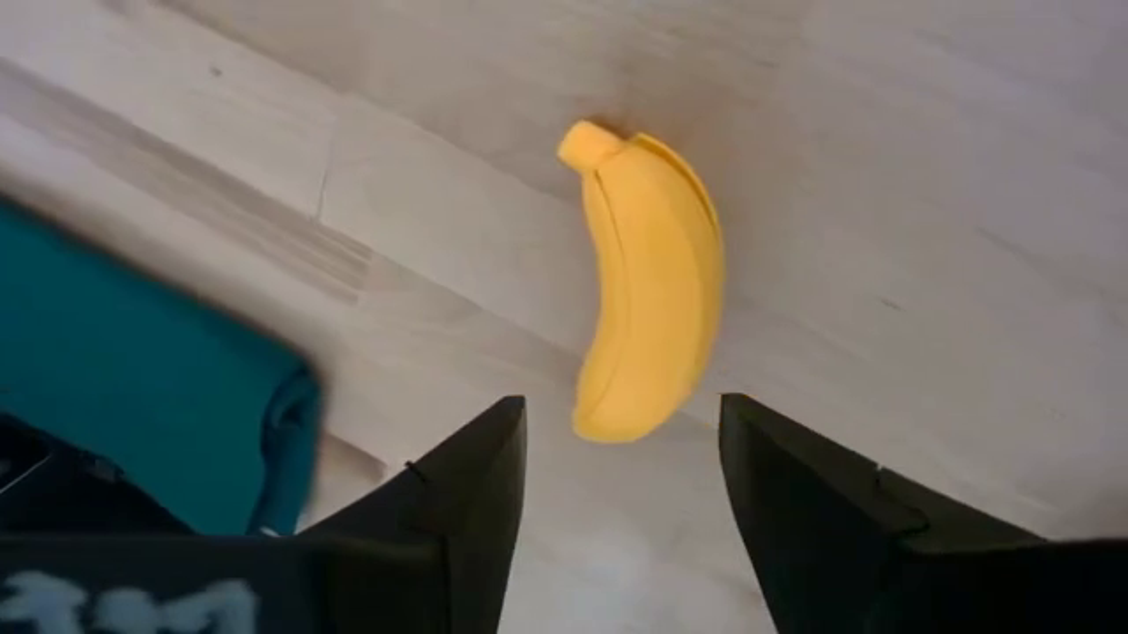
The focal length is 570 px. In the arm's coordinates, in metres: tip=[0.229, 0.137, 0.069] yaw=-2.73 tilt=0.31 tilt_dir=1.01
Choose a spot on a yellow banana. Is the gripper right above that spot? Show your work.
Yellow banana: at (644, 280)
Where the gripper would land: (654, 297)
Error right in the image: about -0.004 m
Error up in the image: about 0.004 m
Image right, in the arm's axes = (cos(yaw), sin(yaw)) = (cos(-2.73), sin(-2.73)) = (-0.916, -0.400)
Image up, in the arm's axes = (-sin(yaw), cos(yaw)) = (0.400, -0.916)
Move = error right * image right + error up * image up = -0.004 * (-0.916, -0.400) + 0.004 * (0.400, -0.916) = (0.005, -0.002) m
Goal = tip + move = (0.229, 0.137) + (0.005, -0.002) = (0.234, 0.135) m
Distance to move = sqrt(0.005^2 + (-0.002)^2) = 0.005 m
Lined up (within 0.02 m)? 0.005 < 0.02, so yes
